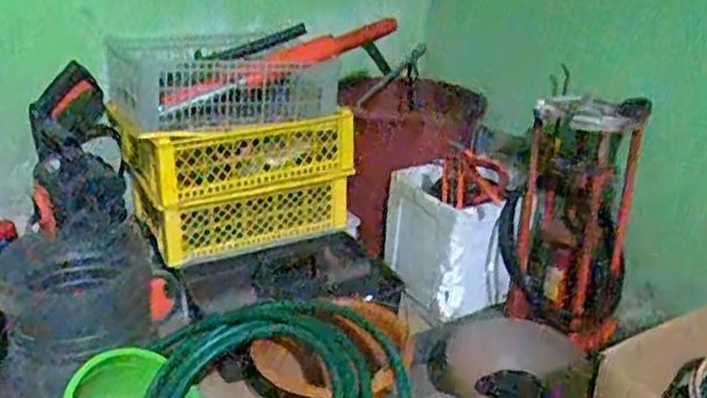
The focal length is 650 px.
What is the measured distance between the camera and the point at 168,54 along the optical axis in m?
1.264

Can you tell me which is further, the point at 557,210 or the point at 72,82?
the point at 72,82

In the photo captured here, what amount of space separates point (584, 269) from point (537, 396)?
0.242 m

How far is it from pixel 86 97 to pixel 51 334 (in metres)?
0.474

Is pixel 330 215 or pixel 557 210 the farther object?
pixel 330 215

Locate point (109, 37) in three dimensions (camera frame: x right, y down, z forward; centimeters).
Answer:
(-47.4, -31.4, 126.7)

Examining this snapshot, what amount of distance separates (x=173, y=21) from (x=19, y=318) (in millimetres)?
599

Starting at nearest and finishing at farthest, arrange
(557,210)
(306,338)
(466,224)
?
(306,338)
(557,210)
(466,224)

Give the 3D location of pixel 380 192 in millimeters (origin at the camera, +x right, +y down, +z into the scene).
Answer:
(59, -14, 1393)

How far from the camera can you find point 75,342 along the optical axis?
1079 millimetres

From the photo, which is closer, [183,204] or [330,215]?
[183,204]

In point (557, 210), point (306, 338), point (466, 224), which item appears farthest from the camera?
point (466, 224)

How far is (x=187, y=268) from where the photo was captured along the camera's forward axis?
1.269m

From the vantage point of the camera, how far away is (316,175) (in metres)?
1.319

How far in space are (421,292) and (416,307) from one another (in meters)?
0.038

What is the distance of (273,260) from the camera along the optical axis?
1281mm

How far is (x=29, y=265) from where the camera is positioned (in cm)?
111.5

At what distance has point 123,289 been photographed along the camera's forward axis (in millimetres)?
1189

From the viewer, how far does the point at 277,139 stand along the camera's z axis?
4.092 feet

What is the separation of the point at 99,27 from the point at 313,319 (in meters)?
0.720

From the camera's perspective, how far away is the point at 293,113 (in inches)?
49.06

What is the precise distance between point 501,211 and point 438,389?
0.373 meters

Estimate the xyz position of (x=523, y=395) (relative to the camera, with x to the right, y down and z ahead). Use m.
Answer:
(0.265, 0.305, 1.014)
